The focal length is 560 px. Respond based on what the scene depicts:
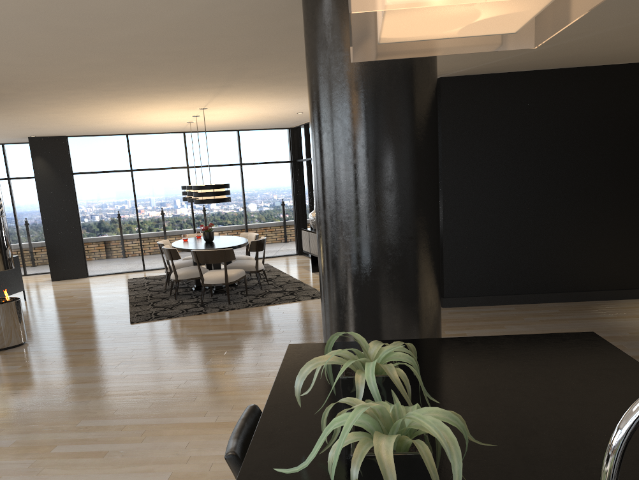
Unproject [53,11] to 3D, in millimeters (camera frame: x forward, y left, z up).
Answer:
(3416, 1541, 1314)

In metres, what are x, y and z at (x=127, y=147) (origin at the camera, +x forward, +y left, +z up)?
(11.36, 3.80, 1.82)

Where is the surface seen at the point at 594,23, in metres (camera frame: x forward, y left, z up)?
(4.56, -2.13, 1.67)

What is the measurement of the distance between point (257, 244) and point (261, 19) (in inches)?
201

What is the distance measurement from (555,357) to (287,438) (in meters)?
1.01

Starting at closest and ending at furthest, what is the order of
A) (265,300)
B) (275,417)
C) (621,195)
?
(275,417) < (621,195) < (265,300)

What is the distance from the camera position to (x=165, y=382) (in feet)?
16.1

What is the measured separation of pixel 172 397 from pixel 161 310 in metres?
3.36

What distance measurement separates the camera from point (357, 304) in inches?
123

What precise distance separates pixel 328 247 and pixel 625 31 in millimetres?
3560

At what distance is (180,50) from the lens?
4.59m

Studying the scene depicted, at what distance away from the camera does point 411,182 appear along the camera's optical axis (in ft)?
10.4

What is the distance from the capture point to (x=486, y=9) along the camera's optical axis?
1.38 metres

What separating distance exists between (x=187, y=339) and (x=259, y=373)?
1.58 m

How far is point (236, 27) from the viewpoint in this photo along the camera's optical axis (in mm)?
4021

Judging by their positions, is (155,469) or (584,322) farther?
(584,322)

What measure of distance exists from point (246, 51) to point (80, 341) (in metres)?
3.86

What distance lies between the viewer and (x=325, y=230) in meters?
3.16

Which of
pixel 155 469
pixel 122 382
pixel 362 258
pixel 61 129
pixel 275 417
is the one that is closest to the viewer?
pixel 275 417

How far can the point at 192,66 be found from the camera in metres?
5.21

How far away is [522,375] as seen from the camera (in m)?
1.73

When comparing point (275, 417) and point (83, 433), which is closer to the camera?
point (275, 417)

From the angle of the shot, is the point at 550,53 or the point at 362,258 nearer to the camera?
the point at 362,258
